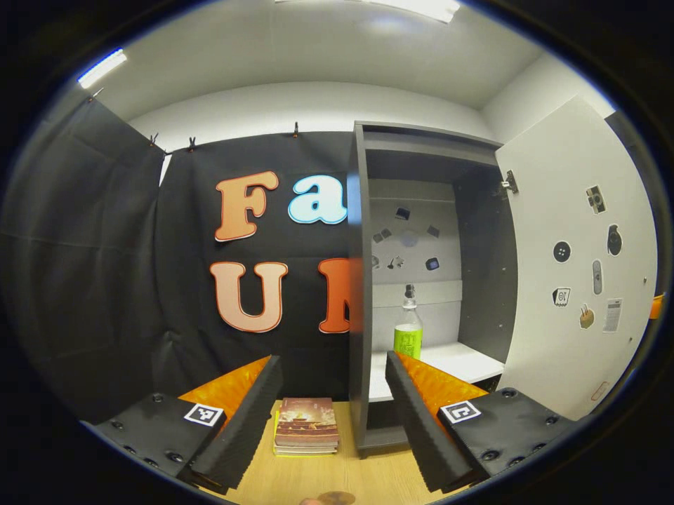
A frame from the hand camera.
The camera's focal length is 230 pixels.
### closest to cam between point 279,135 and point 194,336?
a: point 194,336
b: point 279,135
a: point 194,336

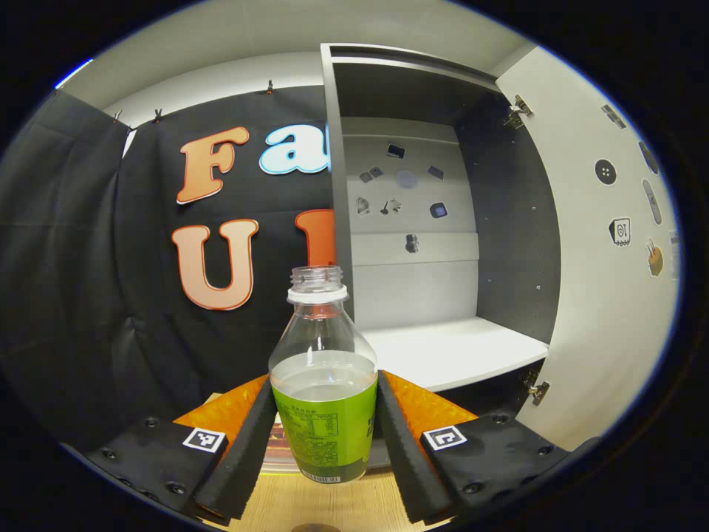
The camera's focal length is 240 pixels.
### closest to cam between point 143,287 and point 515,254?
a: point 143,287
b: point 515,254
b: point 515,254

